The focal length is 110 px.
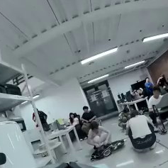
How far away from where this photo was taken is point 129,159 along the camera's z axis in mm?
1517

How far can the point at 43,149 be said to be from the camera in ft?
4.589

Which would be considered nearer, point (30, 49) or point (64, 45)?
point (30, 49)

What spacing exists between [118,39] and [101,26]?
1.174 metres

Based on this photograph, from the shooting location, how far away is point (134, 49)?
4.821 metres

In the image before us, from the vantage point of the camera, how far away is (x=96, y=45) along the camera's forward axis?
3729mm

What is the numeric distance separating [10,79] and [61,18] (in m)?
1.609

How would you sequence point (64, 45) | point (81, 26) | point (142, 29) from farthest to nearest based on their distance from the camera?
point (142, 29) > point (64, 45) > point (81, 26)

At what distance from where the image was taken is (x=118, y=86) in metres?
5.098

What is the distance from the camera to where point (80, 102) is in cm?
454.0

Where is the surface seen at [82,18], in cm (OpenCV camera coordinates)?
(-0.5, -141.1, 223.1)

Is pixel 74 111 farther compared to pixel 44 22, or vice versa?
pixel 74 111

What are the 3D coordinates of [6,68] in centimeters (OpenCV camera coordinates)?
(-98.2, -24.8, 121.3)

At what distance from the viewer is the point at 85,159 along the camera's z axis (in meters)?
2.008

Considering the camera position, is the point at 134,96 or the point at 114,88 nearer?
the point at 134,96

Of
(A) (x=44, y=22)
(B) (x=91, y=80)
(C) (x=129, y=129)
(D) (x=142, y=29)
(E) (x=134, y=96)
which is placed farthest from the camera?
(B) (x=91, y=80)

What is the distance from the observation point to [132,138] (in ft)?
5.562

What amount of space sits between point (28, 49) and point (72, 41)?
4.135 feet

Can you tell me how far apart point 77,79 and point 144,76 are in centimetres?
334.1

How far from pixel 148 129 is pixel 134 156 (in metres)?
0.523

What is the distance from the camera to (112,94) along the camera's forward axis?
4991mm

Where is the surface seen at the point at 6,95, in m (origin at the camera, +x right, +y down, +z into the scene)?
(-0.796, 0.082, 0.938)

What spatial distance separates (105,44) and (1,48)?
3.185 meters
